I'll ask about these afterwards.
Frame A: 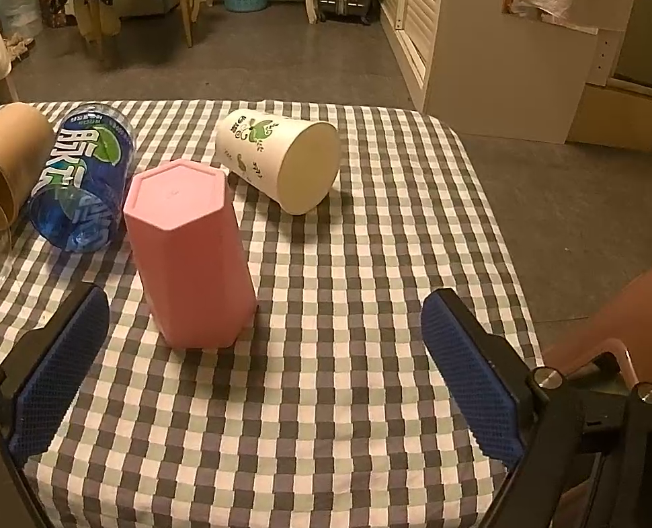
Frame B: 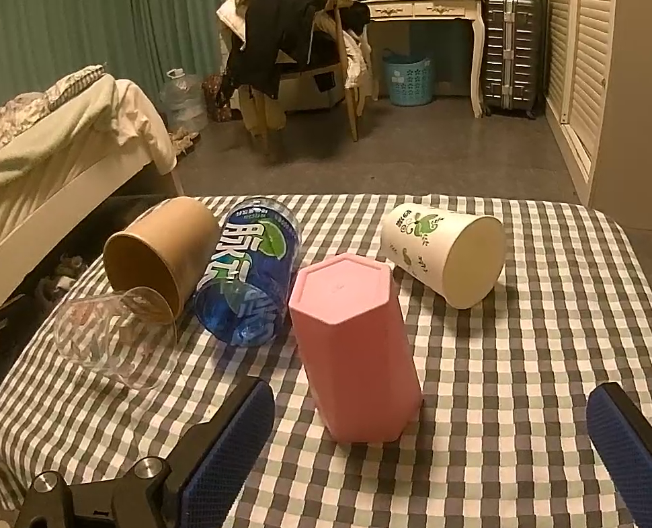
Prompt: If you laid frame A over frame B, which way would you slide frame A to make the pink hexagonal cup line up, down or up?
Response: down

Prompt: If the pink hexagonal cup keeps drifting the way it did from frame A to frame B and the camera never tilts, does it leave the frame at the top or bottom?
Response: bottom

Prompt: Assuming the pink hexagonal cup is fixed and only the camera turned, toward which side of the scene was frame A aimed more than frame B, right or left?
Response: right

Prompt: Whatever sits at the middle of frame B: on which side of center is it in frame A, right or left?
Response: left

